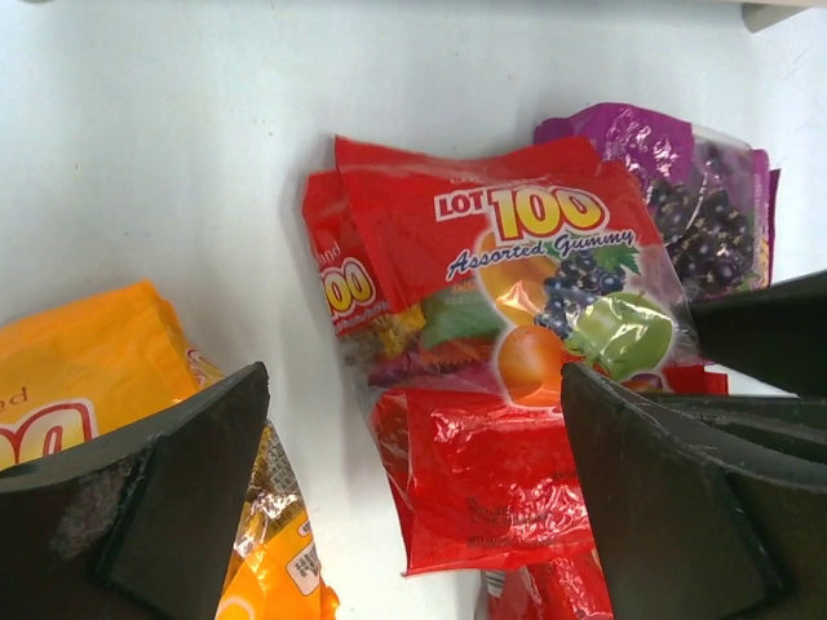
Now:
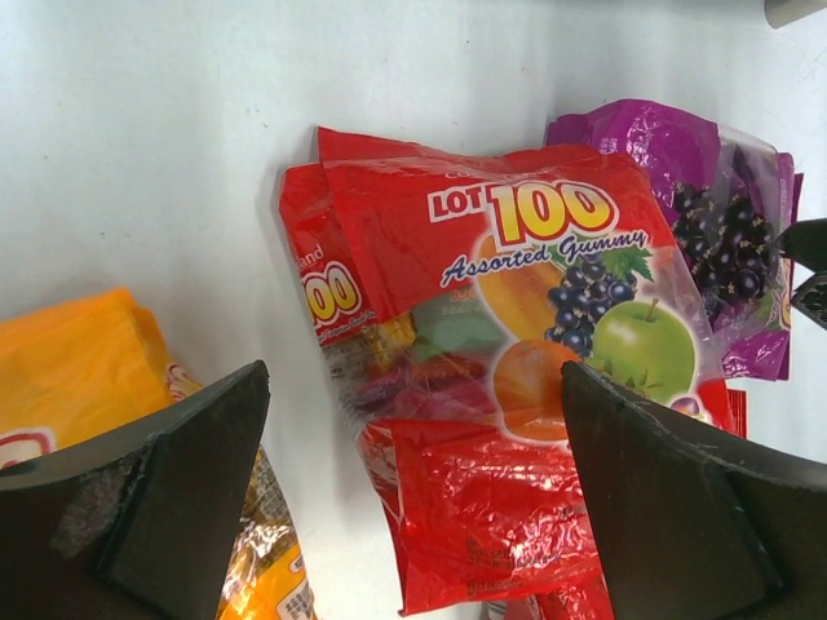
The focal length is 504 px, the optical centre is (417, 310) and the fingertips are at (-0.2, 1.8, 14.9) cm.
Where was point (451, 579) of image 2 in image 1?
[453, 535]
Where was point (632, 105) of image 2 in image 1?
[610, 108]
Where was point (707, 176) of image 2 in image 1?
[682, 172]
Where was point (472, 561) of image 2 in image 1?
[473, 518]
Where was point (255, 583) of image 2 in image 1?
[267, 544]
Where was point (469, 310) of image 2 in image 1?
[470, 301]
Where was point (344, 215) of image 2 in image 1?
[359, 215]
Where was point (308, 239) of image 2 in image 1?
[326, 238]
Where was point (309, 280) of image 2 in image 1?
[327, 275]
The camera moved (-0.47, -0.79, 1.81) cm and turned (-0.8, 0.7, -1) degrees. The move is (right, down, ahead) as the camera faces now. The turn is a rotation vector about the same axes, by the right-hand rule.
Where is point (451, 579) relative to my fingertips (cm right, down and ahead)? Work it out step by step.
In image 1: (453, 535)
Lens distortion: small
Corrected for the turn = (453, 535) rotated by (0.8, -0.7, 1) degrees = (443, 527)
Disparity in y = 527 - 579 = -52 px
Pixels from centre = 527 - 310 = 217 px
Depth = (focal length * move down - pixels from centre * move ahead) / disparity = (504 * (-0.79) - 217 * 1.81) / (-52) = (-398.16 - 392.77) / (-52) = -790.93 / (-52) = 15.2 cm
Right of the camera ~ 1.1 cm
Down from the camera ~ 8.3 cm
Offset = (right, down, depth) - fingertips = (1.1, 8.3, 15.2) - (-0.2, 1.8, 14.9) = (1.3, 6.5, 0.3) cm
Between the fingers? no
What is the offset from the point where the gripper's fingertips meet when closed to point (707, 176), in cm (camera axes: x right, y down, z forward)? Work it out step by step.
In image 1: (682, 172)
Lens distortion: small
Corrected for the turn = (682, 172) rotated by (0.8, -0.7, 1) degrees = (678, 170)
Disparity in x = 678 - 707 = -29 px
Pixels from centre = 678 - 417 = 261 px
Depth = (focal length * move right - pixels from centre * move ahead) / disparity = (504 * (-0.47) - 261 * 1.81) / (-29) = (-236.88 - 472.41) / (-29) = -709.29 / (-29) = 24.5 cm
Right of the camera ~ 14.4 cm
Down from the camera ~ -6.6 cm
Offset = (right, down, depth) - fingertips = (14.4, -6.6, 24.5) - (-0.2, 1.8, 14.9) = (14.6, -8.4, 9.6) cm
Between the fingers? no
